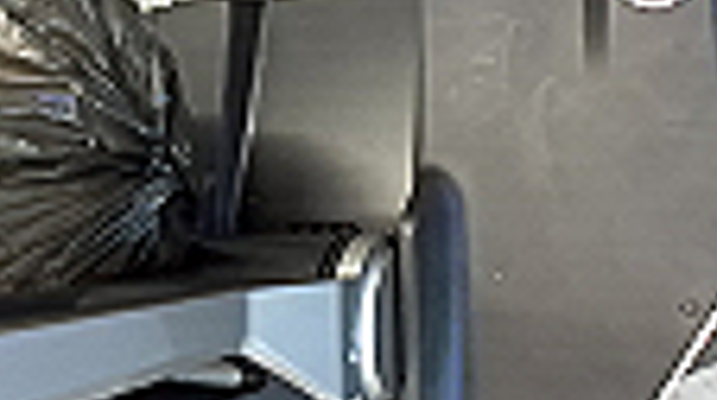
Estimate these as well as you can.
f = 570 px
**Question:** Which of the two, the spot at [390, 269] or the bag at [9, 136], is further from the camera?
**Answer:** the spot at [390, 269]

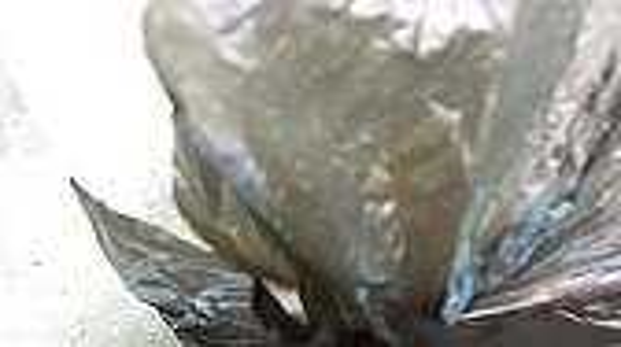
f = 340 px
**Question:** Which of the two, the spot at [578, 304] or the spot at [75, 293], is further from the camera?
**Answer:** the spot at [75, 293]

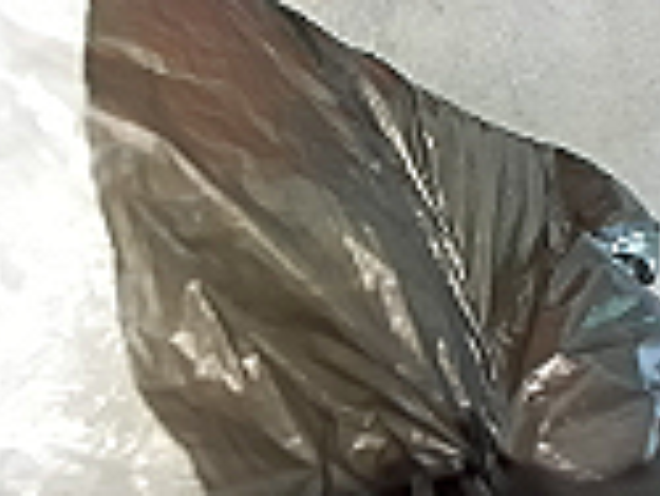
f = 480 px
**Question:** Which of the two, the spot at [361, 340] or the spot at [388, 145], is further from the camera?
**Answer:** the spot at [388, 145]

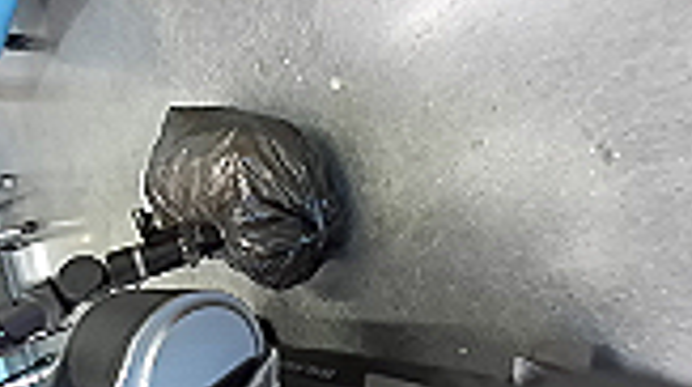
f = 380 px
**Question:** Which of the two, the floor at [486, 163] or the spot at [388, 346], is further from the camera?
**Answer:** the spot at [388, 346]

